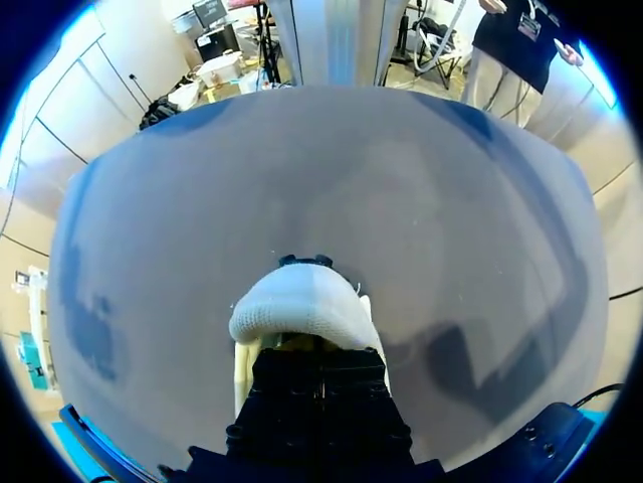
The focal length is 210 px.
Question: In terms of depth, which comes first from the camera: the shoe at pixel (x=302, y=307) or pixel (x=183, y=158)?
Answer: the shoe at pixel (x=302, y=307)

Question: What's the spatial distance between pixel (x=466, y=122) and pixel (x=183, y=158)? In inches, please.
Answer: around 16.3 inches

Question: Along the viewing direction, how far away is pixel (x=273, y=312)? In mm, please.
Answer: around 73 millimetres

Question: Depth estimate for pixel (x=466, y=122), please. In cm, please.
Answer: around 22.5 centimetres

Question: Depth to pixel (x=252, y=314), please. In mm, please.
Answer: around 75 millimetres

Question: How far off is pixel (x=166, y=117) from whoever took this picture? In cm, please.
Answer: around 131.0 centimetres

